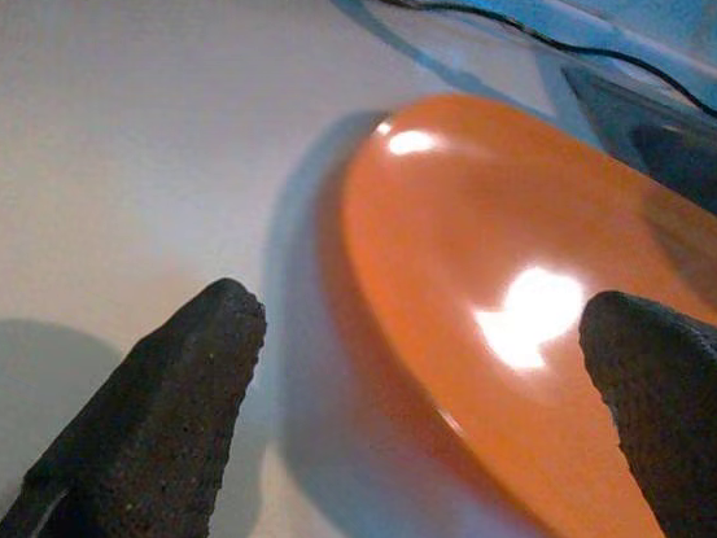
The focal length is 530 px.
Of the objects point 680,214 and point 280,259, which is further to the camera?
point 680,214

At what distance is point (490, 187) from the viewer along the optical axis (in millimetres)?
216

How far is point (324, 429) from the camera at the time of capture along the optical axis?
0.387 feet

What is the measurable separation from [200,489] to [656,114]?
1.751 ft

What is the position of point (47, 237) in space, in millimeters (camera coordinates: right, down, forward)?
(-77, -8, 132)

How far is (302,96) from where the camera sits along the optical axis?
0.786 ft

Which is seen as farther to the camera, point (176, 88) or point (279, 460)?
point (176, 88)

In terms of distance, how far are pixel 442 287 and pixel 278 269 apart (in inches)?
1.97

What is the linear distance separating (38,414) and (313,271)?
75mm

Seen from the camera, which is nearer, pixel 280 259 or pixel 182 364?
pixel 182 364

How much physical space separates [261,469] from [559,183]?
0.188m

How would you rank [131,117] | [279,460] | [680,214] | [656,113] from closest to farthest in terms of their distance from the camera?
[279,460] < [131,117] < [680,214] < [656,113]

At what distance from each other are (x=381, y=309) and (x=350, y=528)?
52mm

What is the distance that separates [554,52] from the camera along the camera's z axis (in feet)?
1.652

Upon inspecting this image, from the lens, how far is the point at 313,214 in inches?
6.85

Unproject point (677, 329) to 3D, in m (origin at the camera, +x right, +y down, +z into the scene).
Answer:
(0.047, 0.009, 0.076)

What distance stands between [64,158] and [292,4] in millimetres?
233

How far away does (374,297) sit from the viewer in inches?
5.38

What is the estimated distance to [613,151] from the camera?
36.7 cm

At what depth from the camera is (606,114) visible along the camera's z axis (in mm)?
428

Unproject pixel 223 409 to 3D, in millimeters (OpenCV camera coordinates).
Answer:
(-21, 22, 81)

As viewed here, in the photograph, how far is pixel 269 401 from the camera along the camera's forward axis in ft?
0.391

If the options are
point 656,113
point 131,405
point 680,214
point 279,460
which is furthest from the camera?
point 656,113
